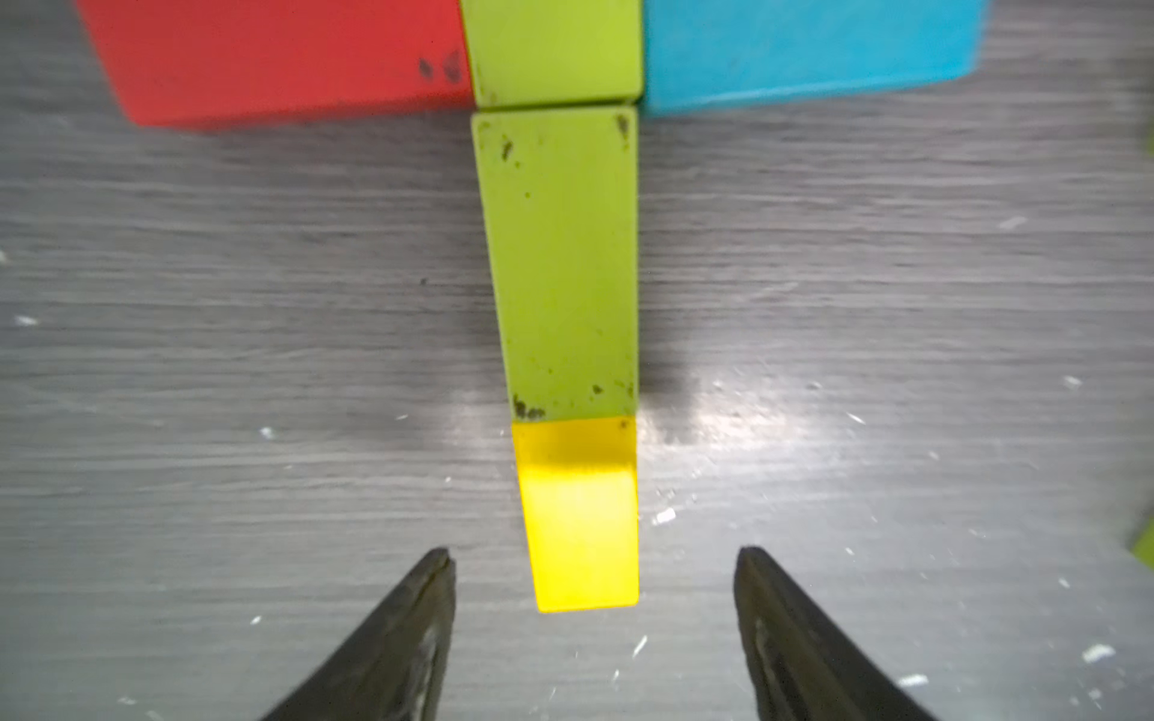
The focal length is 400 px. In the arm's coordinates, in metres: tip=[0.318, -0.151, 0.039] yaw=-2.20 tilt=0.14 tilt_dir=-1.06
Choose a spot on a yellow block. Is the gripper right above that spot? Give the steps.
Yellow block: at (580, 518)
Where the gripper would land: (584, 539)
Gap right in the image ≈ -0.001 m
Gap up in the image ≈ 0.007 m
Image right, in the arm's axes = (cos(yaw), sin(yaw)) = (cos(-2.20), sin(-2.20)) = (-0.589, -0.808)
Image up, in the arm's axes = (-sin(yaw), cos(yaw)) = (0.808, -0.589)
Move = gap right × image right + gap up × image up = -0.001 × (-0.589, -0.808) + 0.007 × (0.808, -0.589) = (0.006, -0.003) m
New position = tip + move = (0.318, -0.151) + (0.006, -0.003) = (0.324, -0.154) m
Distance to move = √(0.006² + (-0.003)²) = 0.007 m
Lined up (within 0.02 m)? 0.007 < 0.02, so yes
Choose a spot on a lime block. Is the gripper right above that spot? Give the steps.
Lime block: at (562, 262)
Where the gripper would land: (584, 539)
Gap right in the image ≈ -0.004 m
Gap up in the image ≈ 0.067 m
Image right, in the arm's axes = (cos(yaw), sin(yaw)) = (cos(-2.20), sin(-2.20)) = (-0.589, -0.808)
Image up, in the arm's axes = (-sin(yaw), cos(yaw)) = (0.808, -0.589)
Move = gap right × image right + gap up × image up = -0.004 × (-0.589, -0.808) + 0.067 × (0.808, -0.589) = (0.056, -0.036) m
New position = tip + move = (0.318, -0.151) + (0.056, -0.036) = (0.374, -0.187) m
Distance to move = √(0.056² + (-0.036)²) = 0.067 m
Lined up (within 0.02 m)? 0.067 ≥ 0.02, so no
